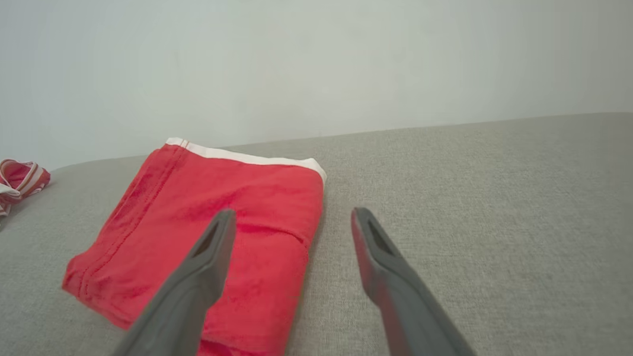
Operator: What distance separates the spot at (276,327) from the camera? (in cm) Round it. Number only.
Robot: 15
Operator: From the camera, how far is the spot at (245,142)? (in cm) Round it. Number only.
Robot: 62
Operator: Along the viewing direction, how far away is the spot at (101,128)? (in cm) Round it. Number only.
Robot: 66
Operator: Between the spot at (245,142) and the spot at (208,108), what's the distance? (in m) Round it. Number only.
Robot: 0.10
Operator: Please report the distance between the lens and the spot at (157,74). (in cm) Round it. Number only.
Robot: 58
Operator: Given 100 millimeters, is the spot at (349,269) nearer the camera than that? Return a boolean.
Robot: false
